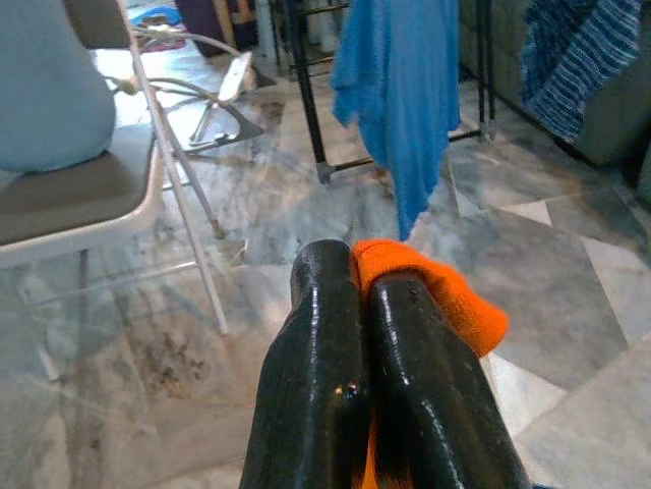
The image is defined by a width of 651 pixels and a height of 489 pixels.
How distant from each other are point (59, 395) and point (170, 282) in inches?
13.70

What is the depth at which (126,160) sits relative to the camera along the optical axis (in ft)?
2.665

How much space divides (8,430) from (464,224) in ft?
3.893

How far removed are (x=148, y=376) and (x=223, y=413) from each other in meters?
0.206

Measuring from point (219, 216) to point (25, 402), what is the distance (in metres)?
0.648

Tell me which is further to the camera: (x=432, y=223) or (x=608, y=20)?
(x=432, y=223)

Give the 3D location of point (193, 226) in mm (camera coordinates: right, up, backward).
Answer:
(-291, 36, -890)

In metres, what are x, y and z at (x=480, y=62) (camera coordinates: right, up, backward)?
(0.468, 0.554, -1.256)

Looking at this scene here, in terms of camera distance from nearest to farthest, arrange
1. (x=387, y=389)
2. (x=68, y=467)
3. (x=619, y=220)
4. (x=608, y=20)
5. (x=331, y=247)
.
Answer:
(x=387, y=389), (x=331, y=247), (x=608, y=20), (x=68, y=467), (x=619, y=220)

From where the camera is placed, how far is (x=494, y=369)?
0.870 m

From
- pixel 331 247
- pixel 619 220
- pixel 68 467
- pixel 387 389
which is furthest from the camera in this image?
pixel 619 220

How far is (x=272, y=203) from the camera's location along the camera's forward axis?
126.6cm

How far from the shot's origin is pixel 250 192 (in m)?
1.306

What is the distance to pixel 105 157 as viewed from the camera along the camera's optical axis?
0.827 m

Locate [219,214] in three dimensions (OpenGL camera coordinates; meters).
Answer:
(-0.332, 0.088, -1.252)

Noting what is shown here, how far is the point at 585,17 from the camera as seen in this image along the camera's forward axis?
27.36 inches

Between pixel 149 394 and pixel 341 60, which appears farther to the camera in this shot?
pixel 149 394

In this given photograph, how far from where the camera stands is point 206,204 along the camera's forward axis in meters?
1.168

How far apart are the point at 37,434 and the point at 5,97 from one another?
682 millimetres

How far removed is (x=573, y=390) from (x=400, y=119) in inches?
25.41

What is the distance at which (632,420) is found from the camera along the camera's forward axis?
2.577ft

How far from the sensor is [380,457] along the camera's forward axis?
0.066 meters

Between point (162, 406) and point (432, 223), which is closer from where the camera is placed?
point (162, 406)
